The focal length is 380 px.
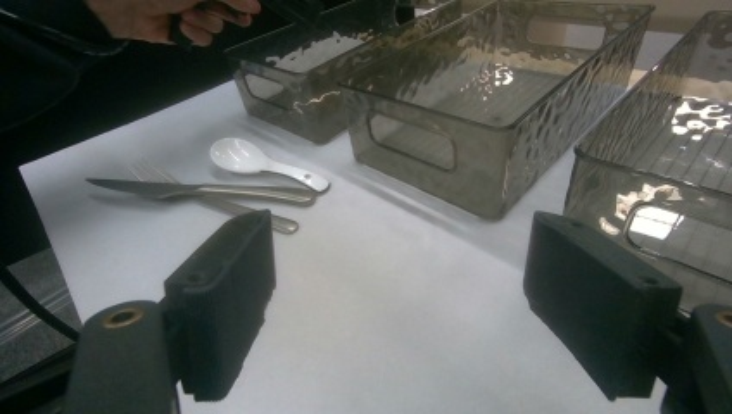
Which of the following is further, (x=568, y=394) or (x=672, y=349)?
(x=568, y=394)

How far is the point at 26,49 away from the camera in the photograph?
290 millimetres

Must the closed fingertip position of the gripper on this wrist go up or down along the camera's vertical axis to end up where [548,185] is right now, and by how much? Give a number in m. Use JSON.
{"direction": "up", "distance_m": 0.023}

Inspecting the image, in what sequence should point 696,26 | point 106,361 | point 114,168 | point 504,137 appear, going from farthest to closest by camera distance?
point 114,168
point 696,26
point 504,137
point 106,361

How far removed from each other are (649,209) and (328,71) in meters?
0.273

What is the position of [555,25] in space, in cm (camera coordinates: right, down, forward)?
(20.6, -19.8, 40.4)

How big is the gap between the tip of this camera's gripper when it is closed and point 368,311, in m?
0.128

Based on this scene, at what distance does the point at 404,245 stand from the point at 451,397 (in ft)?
0.345

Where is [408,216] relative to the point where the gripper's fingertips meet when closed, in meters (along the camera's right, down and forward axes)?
(0.024, 0.000, 0.173)

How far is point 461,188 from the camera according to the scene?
0.268m

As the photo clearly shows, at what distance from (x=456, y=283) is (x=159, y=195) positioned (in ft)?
0.906

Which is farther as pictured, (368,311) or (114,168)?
(114,168)

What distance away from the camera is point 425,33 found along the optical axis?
1.399 feet

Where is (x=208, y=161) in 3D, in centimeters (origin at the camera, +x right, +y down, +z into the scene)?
(-16.5, -4.8, 39.1)

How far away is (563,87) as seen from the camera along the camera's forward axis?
25.2 cm

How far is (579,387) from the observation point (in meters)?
0.178

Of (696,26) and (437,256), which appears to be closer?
(437,256)

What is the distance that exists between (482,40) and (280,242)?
32.9 centimetres

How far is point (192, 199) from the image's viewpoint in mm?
343

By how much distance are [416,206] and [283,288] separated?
0.385 feet

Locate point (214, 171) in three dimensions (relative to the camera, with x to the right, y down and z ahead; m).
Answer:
(-0.150, -0.036, 0.374)

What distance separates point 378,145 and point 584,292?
0.801 feet

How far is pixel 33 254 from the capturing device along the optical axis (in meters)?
1.351

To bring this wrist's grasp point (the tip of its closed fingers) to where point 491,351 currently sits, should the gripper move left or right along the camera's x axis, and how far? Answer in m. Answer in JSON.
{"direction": "right", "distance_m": 0.057}

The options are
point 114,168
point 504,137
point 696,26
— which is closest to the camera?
point 504,137

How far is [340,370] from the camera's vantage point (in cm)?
20.1

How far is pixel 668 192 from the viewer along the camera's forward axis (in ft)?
0.549
